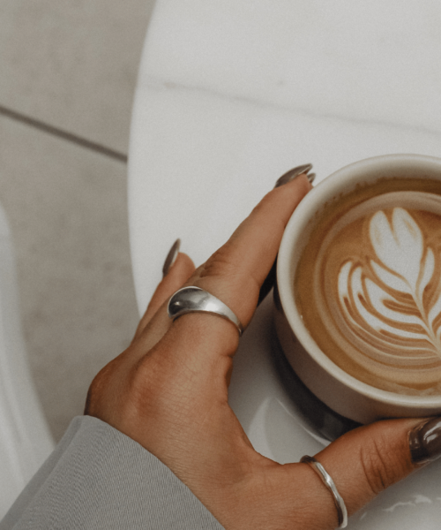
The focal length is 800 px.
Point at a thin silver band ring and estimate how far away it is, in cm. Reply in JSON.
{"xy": [200, 305], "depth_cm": 21.8}
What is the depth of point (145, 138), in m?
0.26
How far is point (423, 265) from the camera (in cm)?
22.7
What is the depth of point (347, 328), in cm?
22.3
